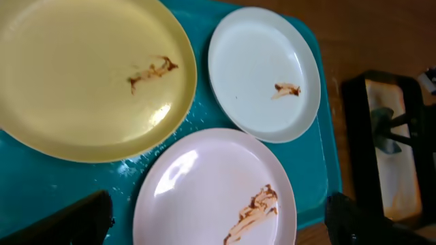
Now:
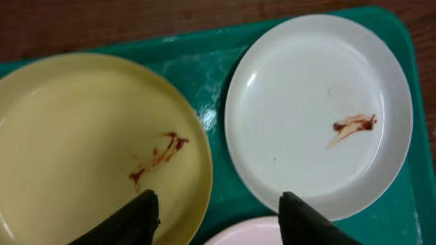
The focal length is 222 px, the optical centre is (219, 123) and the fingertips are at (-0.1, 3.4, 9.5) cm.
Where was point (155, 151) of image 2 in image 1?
[152, 66]
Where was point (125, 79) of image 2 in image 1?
[138, 7]
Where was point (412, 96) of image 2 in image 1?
[321, 82]
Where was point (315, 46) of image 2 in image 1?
[263, 31]
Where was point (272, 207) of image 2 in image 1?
[238, 125]
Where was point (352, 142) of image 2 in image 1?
[286, 101]
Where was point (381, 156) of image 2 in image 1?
[303, 114]
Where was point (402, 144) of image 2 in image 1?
[315, 107]
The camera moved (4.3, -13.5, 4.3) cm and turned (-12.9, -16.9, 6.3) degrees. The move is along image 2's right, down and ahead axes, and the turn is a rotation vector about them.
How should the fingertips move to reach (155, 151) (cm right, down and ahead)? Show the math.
In image 1: (152, 66)
Lens distortion: small
Corrected for the turn = (152, 66) rotated by (12.9, 16.9, -6.3) degrees = (208, 17)
Parallax in y = 17 - 151 = -134 px
Pixels from centre = 17 - 123 = -106 px
Depth = (focal length * move down - pixels from centre * move ahead) / parallax = (222 * (-13.5) - (-106) * 4.3) / (-134) = (-2997 - (-455.8)) / (-134) = -2541.2 / (-134) = 19.0 cm
Right of the camera = (x - centre x) * depth / focal length = (155 - 219) * 19.0 / 222 = -5.5 cm
Down from the camera = (y - centre y) * depth / focal length = (151 - 123) * 19.0 / 222 = 2.4 cm
From the fingertips = (right, down, depth) - fingertips = (-5.5, 2.4, 19.0) - (-0.1, 3.4, 9.5) = (-5.4, -1.0, 9.5) cm
Is that point where the fingertips would close? no
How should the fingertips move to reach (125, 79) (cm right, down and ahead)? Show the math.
In image 1: (138, 7)
Lens distortion: small
Corrected for the turn = (138, 7) rotated by (12.9, 16.9, -6.3) degrees = (185, -47)
Parallax in y = -47 - 79 = -126 px
Pixels from centre = -47 - 123 = -170 px
Depth = (focal length * move down - pixels from centre * move ahead) / parallax = (222 * (-13.5) - (-170) * 4.3) / (-126) = (-2997 - (-731)) / (-126) = -2266 / (-126) = 18.0 cm
Right of the camera = (x - centre x) * depth / focal length = (125 - 219) * 18.0 / 222 = -7.6 cm
Down from the camera = (y - centre y) * depth / focal length = (79 - 123) * 18.0 / 222 = -3.6 cm
From the fingertips = (right, down, depth) - fingertips = (-7.6, -3.6, 18.0) - (-0.1, 3.4, 9.5) = (-7.5, -7.0, 8.5) cm
Is that point where the fingertips would close? no
